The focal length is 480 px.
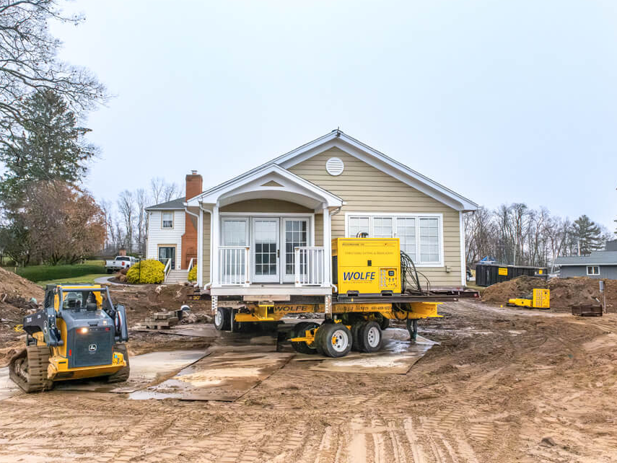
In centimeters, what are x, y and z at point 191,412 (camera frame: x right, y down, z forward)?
(-162, 252, 664)

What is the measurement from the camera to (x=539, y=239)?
258 ft

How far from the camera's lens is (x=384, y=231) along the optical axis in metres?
14.2

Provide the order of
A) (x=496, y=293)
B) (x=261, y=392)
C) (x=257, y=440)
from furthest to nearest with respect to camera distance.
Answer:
(x=496, y=293) → (x=261, y=392) → (x=257, y=440)

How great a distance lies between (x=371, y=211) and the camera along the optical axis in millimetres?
14258

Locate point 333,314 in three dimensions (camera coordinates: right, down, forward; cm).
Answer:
(62, 208, 1203)

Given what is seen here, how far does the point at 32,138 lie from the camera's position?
63.7 feet

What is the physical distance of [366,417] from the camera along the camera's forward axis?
648 centimetres

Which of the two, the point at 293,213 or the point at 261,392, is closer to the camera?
the point at 261,392

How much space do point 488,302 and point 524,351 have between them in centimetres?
1970

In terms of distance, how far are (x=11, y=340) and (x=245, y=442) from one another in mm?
11098

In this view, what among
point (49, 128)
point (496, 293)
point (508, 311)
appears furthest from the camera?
point (496, 293)

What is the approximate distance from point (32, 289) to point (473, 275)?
45.9 meters

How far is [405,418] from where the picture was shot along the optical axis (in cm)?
640

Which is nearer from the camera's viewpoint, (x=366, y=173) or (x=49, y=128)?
(x=366, y=173)

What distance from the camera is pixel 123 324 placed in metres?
8.45

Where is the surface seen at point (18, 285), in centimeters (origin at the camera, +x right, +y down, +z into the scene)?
(-1229, 227, 2024)

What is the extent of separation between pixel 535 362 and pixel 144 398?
8403 millimetres

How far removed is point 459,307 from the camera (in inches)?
1081

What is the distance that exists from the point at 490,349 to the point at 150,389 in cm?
891

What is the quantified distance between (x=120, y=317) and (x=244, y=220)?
5.39 meters

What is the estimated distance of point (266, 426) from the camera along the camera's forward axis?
6.05 metres

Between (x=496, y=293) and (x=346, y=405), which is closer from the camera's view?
(x=346, y=405)
